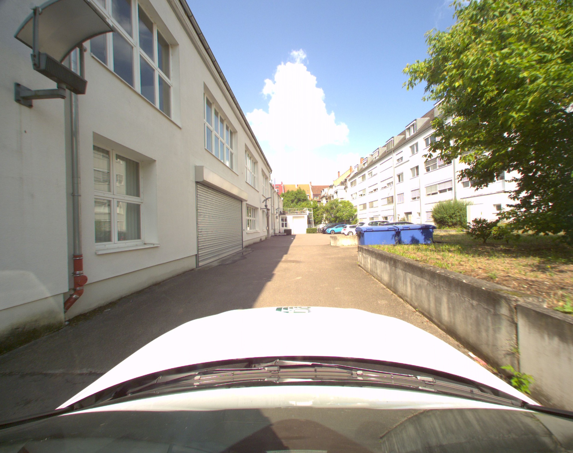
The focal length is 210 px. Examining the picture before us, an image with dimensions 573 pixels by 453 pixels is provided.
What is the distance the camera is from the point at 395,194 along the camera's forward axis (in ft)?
111

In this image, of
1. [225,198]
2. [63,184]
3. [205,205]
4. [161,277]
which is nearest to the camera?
[63,184]

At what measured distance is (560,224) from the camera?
3.39 m

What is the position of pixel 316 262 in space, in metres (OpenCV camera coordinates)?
(1.02, 1.46, 8.54)

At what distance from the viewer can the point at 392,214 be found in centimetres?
3476

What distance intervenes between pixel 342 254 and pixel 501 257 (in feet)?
22.3

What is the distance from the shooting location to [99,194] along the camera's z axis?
13.3 feet

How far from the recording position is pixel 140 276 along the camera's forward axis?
17.4 feet

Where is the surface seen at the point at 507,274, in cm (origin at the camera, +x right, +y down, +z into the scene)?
(300, 67, 296)

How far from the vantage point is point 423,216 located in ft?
90.1

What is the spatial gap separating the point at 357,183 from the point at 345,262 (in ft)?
148

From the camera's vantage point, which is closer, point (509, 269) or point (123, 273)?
point (509, 269)

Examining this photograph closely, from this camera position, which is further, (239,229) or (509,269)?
(239,229)

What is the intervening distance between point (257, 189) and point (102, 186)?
1683 cm

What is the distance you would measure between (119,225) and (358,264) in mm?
6609

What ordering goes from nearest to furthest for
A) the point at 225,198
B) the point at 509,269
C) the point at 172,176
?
the point at 509,269 → the point at 172,176 → the point at 225,198

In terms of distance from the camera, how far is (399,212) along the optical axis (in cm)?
3276

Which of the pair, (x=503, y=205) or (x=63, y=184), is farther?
(x=503, y=205)

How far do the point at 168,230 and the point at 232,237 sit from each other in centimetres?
576

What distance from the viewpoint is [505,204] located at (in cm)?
635

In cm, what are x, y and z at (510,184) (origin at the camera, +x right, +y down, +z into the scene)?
(491, -90, 479)

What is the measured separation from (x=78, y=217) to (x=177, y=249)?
3.27 m

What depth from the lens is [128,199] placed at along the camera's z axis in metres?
5.38
